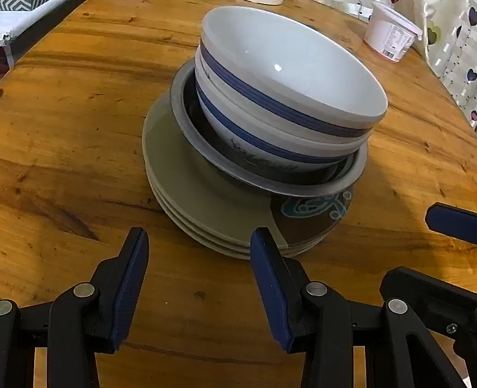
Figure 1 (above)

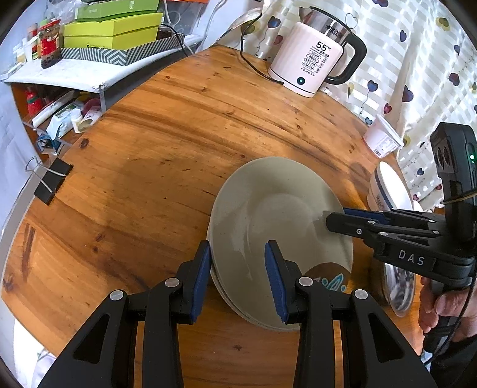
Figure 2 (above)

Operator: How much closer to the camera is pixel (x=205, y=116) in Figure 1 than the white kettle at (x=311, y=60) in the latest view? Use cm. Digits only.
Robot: 19.0
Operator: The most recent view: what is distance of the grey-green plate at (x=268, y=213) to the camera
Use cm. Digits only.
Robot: 16.1
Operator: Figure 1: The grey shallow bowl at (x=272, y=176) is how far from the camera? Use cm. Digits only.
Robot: 14.2
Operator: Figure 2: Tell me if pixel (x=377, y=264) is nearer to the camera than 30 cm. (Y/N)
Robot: Y
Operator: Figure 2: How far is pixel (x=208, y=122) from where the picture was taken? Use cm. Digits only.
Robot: 23.4
